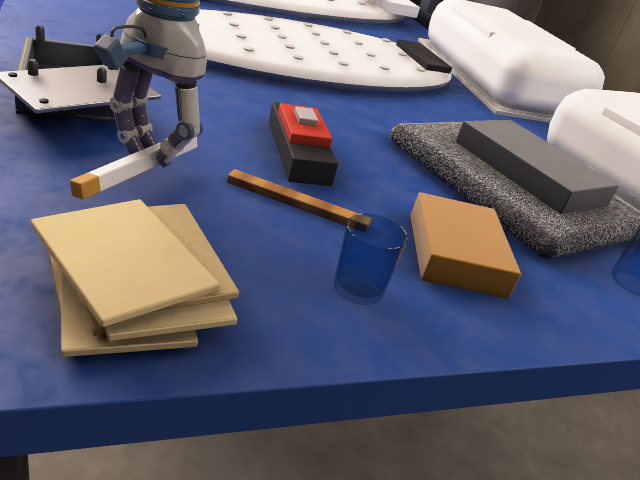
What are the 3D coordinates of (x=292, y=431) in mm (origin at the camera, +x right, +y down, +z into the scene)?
(-64, 444, 1385)

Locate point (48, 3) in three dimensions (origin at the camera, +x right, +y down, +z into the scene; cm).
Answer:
(-51.8, -45.2, 114.0)

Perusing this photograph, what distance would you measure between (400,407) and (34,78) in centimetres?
58.3

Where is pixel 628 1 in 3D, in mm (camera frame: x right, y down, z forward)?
(1690, -1306, 3272)

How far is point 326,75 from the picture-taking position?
1073 mm

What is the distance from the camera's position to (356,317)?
0.567 meters

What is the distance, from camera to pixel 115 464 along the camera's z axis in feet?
3.992

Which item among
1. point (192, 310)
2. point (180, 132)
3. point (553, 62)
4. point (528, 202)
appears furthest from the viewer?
point (553, 62)

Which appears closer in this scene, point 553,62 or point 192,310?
point 192,310

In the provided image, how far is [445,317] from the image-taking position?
59.9 centimetres

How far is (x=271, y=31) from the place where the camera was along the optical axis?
1203 mm

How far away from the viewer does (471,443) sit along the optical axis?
4.850 ft

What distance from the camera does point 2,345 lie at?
44.5 centimetres

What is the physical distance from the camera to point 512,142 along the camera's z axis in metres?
0.869

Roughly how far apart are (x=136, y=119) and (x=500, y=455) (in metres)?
1.227

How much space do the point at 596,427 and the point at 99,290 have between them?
5.141 ft

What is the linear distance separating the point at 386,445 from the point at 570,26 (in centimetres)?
318.9

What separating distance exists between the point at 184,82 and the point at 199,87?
0.384 meters

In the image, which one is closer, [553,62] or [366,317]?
[366,317]

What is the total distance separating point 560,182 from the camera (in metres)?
0.781

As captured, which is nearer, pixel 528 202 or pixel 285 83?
pixel 528 202

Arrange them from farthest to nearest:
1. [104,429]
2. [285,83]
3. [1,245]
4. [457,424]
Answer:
[457,424] → [285,83] → [1,245] → [104,429]

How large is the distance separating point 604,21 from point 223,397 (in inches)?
145.02
